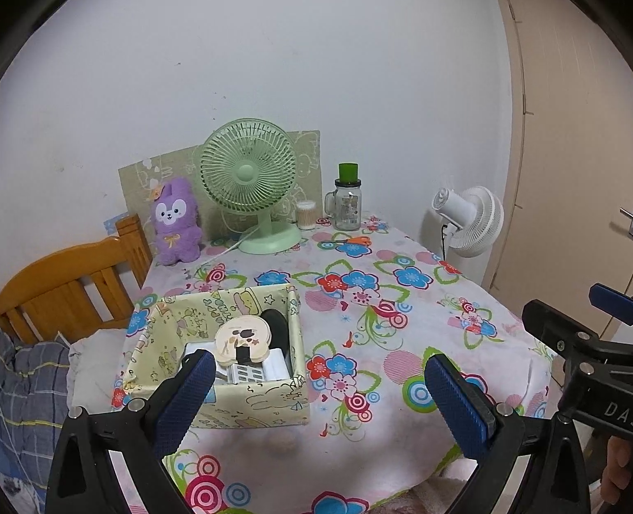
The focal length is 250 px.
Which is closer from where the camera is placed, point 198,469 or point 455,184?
point 198,469

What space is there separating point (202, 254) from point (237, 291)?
37.8 centimetres

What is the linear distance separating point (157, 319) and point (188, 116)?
545mm

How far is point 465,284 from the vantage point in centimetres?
46.2

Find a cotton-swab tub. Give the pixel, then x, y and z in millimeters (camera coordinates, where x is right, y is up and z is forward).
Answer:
(306, 215), at (-27, 120, 715)

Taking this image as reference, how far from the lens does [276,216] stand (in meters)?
0.767

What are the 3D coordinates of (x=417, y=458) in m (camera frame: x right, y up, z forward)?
(0.110, -0.214, 0.191)

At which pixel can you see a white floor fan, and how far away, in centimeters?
(472, 223), 79.3 centimeters

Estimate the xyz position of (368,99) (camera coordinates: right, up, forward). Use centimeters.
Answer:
(16.2, 50.6, 68.1)

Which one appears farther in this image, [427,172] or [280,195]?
[427,172]

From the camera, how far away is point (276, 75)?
1.855 feet

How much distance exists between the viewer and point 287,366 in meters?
0.270

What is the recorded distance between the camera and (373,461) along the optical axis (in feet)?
0.643

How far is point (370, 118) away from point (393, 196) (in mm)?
303

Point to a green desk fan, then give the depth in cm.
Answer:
(248,186), 48.8 cm

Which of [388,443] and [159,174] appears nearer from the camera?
[388,443]

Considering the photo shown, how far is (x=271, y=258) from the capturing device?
0.592 metres

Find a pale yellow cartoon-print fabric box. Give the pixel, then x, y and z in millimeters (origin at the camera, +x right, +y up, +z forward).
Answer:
(258, 399), at (-53, -127, 197)

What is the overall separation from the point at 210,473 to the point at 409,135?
1008mm

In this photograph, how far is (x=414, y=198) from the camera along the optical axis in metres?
0.920

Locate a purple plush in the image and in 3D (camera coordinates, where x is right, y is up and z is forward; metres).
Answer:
[176, 223], at (-0.350, 0.091, 0.563)

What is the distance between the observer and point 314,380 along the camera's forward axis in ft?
0.977

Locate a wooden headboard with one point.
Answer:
(69, 280)
